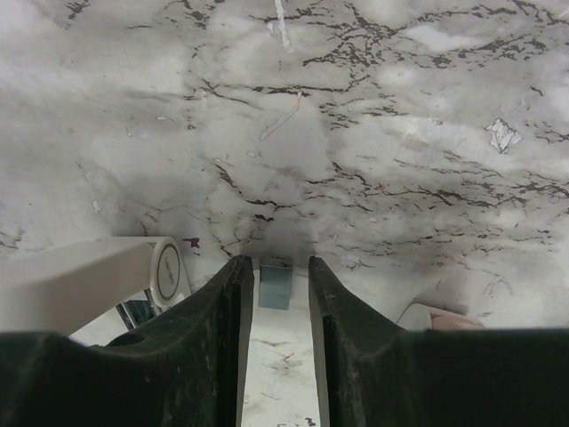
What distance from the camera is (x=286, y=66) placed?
0.113 m

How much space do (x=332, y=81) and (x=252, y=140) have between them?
32 mm

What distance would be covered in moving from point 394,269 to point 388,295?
0.014m

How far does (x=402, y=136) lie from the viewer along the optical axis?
12.2 centimetres

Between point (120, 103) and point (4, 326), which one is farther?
point (120, 103)

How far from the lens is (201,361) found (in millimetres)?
70

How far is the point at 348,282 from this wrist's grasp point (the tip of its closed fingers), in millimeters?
30

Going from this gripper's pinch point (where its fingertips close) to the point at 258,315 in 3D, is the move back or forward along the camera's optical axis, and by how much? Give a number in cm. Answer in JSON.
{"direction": "forward", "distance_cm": 2.3}

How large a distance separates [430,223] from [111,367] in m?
0.120

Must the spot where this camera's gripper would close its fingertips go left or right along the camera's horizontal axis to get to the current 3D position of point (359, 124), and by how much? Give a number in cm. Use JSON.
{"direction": "right", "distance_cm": 2.5}

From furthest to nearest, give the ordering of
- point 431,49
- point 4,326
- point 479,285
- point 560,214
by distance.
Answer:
point 479,285 → point 560,214 → point 431,49 → point 4,326

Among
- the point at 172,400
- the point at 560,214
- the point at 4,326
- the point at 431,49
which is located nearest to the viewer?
the point at 172,400

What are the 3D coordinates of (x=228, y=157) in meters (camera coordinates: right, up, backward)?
(-0.019, 0.019, -0.131)

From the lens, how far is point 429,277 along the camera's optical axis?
15.3 centimetres

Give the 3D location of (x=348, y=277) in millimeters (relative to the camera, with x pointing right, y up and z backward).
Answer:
(26, -26, -156)

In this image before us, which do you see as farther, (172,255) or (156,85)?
(172,255)

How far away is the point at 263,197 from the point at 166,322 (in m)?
0.064

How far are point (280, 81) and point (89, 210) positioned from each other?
8.9 centimetres

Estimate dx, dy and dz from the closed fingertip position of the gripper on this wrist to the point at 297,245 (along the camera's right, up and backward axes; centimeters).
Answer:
(0.7, 0.7, 0.0)

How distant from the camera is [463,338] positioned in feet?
0.107

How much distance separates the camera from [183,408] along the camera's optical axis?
6.1 centimetres

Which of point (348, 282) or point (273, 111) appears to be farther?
point (348, 282)

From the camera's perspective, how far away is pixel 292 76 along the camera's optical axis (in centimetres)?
11.4

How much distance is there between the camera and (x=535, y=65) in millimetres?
107

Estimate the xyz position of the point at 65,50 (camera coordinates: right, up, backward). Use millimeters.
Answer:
(-65, 49, -115)

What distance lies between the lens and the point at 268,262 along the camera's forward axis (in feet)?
0.509

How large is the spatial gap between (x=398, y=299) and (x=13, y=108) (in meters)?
0.157
